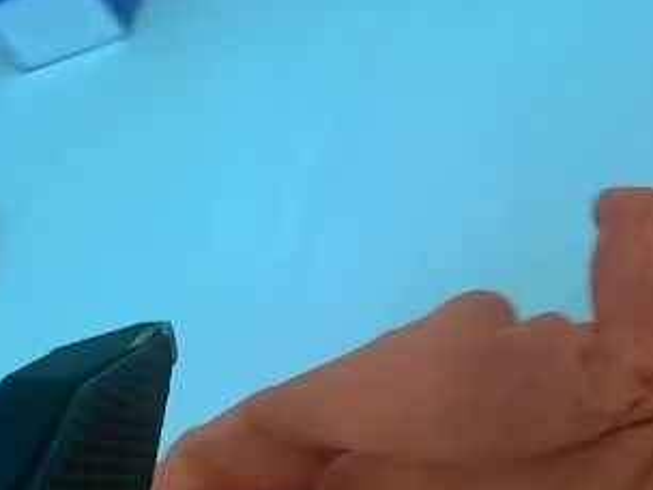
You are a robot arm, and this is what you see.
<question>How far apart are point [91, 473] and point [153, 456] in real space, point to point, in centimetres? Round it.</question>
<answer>2</answer>
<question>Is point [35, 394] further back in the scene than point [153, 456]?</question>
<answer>No</answer>
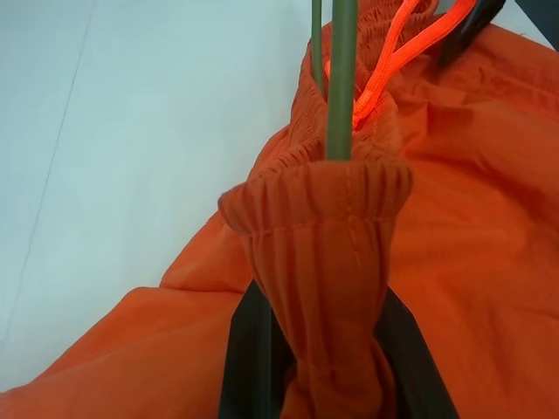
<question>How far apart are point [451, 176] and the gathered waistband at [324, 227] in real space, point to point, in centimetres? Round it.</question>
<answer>13</answer>
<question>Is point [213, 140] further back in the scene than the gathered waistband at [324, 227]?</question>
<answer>Yes</answer>
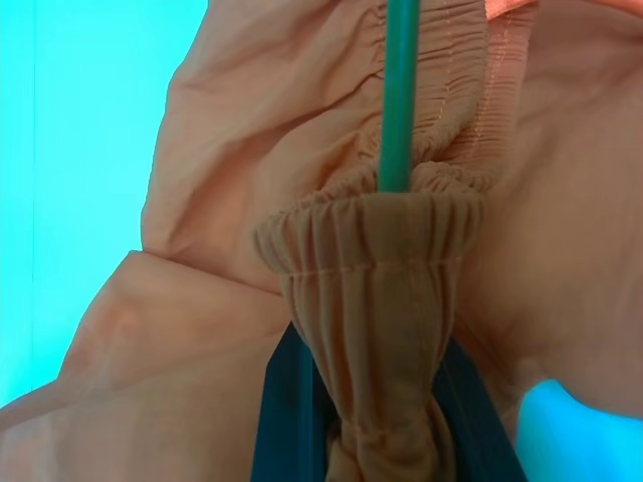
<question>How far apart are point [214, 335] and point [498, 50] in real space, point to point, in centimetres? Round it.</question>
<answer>10</answer>
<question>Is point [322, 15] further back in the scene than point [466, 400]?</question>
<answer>Yes</answer>
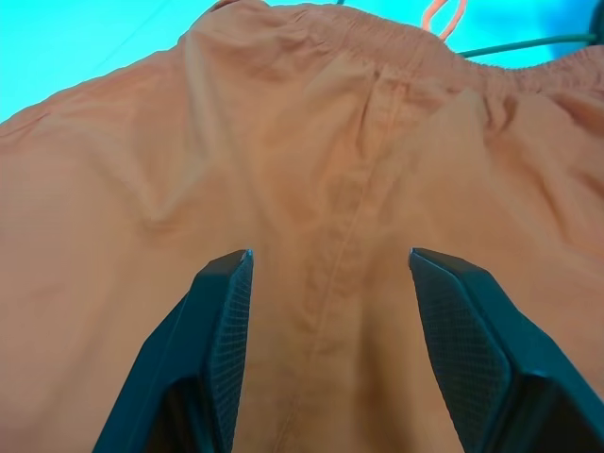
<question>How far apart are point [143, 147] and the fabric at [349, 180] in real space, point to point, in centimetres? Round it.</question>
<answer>11</answer>
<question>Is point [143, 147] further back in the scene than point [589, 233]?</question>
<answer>Yes</answer>
